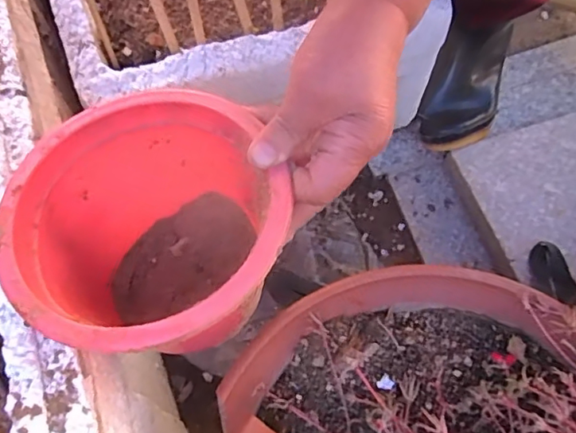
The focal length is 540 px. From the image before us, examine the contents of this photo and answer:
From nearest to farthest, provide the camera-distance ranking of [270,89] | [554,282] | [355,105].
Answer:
1. [355,105]
2. [270,89]
3. [554,282]

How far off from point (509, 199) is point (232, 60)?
376 millimetres

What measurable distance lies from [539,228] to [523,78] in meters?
0.250

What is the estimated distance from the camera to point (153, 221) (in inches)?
16.59

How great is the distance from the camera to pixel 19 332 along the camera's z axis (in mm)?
309

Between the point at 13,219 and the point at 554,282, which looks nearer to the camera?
the point at 13,219

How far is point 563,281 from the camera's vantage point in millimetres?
594

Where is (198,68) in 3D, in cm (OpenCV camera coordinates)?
(-8.4, -14.0, 51.2)

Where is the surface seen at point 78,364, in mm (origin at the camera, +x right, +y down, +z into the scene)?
(-121, 86, 309)

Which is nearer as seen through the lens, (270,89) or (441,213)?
(270,89)

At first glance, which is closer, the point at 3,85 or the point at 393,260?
the point at 3,85

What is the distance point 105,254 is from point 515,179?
510 millimetres

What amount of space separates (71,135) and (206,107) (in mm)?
90

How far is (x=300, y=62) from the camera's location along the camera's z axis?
0.303 metres

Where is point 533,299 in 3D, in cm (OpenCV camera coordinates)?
(18.1, 6.1, 39.7)

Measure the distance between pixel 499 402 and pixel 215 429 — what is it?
1.253ft

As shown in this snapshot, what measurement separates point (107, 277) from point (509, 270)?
0.454 metres

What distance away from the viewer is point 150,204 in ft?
1.338

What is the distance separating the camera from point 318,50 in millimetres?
297

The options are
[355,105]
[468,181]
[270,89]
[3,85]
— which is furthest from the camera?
[468,181]

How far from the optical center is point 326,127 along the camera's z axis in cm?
30.5

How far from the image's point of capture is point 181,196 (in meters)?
0.411

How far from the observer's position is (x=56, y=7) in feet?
1.817
